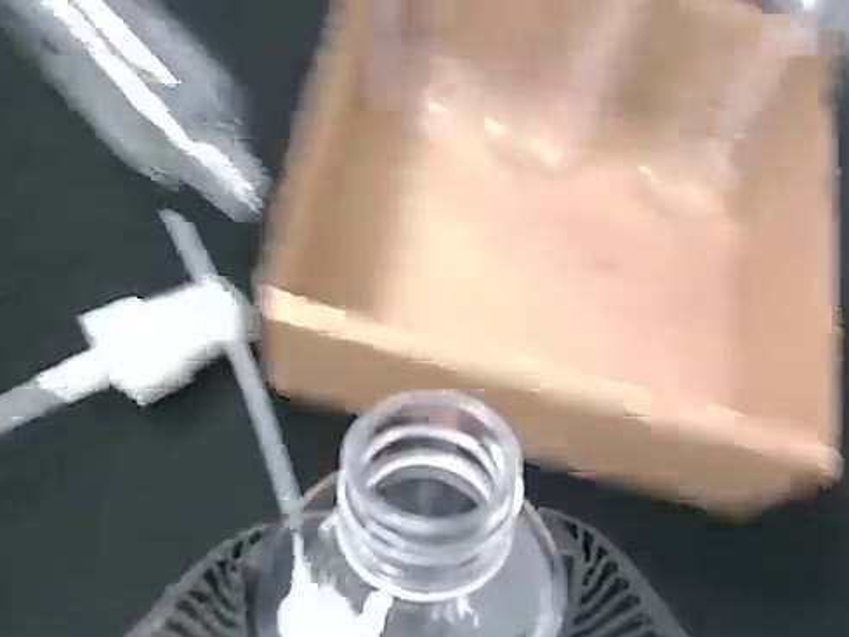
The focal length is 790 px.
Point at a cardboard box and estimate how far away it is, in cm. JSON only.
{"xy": [655, 346], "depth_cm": 25.4}
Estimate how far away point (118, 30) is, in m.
0.23
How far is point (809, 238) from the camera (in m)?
0.23
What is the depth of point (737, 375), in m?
0.25
